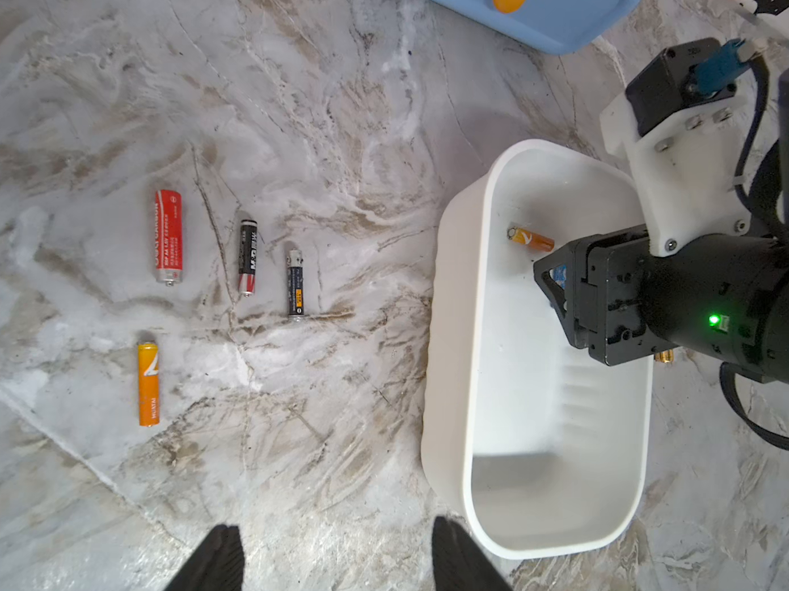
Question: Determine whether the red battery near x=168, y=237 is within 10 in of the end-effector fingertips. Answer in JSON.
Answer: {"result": true}

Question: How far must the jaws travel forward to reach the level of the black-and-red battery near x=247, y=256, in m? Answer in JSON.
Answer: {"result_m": 0.161}

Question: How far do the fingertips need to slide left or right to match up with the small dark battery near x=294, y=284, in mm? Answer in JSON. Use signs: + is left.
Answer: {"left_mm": 28}

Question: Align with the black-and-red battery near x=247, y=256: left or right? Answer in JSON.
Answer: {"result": "left"}

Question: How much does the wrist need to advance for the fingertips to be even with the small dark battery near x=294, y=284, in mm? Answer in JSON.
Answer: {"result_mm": 165}

